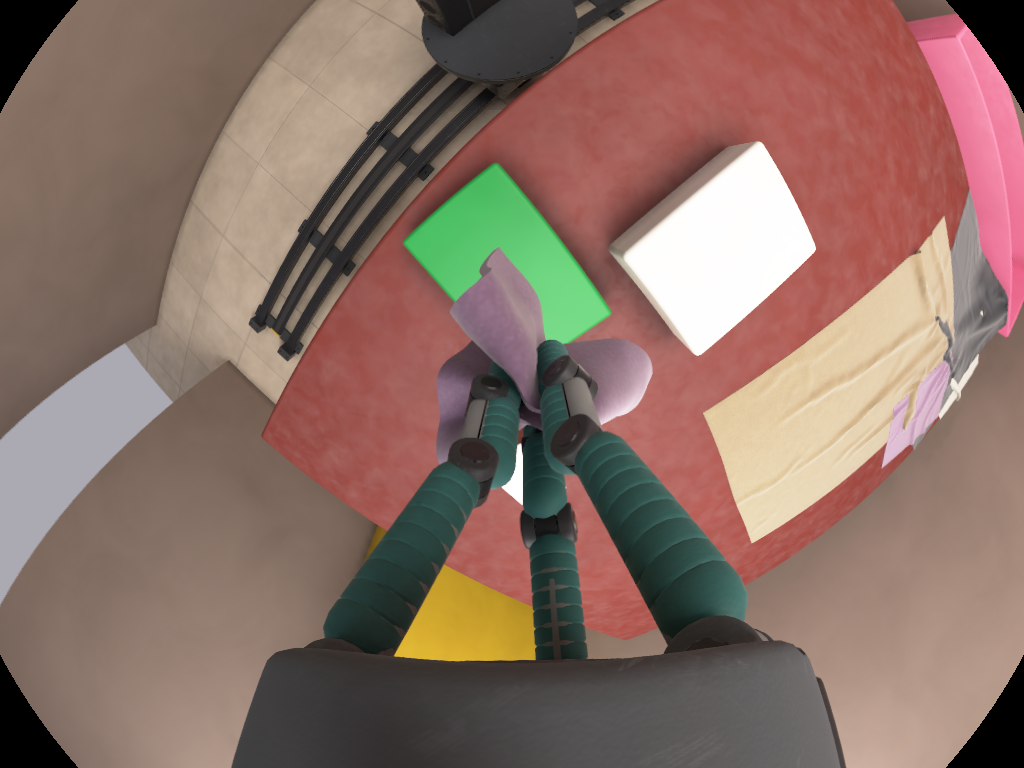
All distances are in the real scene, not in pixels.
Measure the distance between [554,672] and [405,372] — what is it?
1.861ft

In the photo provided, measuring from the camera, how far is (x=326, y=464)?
674 millimetres

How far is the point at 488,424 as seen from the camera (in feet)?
0.383

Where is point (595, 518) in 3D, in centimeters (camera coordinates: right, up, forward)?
(18.4, -29.6, 71.5)

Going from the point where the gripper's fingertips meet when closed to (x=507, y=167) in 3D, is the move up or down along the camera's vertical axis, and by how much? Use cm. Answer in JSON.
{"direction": "up", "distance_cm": 28.6}

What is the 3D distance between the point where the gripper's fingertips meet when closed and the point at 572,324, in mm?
308

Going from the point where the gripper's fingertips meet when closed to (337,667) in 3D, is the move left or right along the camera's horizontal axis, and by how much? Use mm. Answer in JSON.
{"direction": "left", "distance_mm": 26}

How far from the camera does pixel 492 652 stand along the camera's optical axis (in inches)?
51.06

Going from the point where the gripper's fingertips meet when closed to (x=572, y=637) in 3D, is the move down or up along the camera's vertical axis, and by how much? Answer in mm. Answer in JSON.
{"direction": "down", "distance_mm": 75}

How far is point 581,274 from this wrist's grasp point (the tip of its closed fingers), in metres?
0.302

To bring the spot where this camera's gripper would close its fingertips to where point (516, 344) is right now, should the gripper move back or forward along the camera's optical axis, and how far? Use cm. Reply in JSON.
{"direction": "back", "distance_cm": 3.8}

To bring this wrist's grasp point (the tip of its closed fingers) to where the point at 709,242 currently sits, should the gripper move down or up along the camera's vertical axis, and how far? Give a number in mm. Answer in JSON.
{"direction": "up", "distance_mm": 170}

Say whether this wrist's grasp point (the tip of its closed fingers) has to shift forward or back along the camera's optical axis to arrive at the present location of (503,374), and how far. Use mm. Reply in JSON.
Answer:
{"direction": "back", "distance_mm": 19}

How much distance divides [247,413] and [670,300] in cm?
176.8

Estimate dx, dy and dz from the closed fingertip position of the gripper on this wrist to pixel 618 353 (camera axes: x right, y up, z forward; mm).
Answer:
(49, 15, 20)

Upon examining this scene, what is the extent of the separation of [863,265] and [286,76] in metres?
1.892

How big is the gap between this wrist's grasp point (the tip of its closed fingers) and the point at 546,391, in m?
0.041

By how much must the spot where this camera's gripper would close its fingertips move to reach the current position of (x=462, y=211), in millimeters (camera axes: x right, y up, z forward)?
(-71, 210, 223)

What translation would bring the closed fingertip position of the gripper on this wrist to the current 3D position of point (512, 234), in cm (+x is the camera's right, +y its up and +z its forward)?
(-0.9, 18.2, 23.6)

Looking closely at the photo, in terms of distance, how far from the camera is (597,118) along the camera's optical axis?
14.24 inches
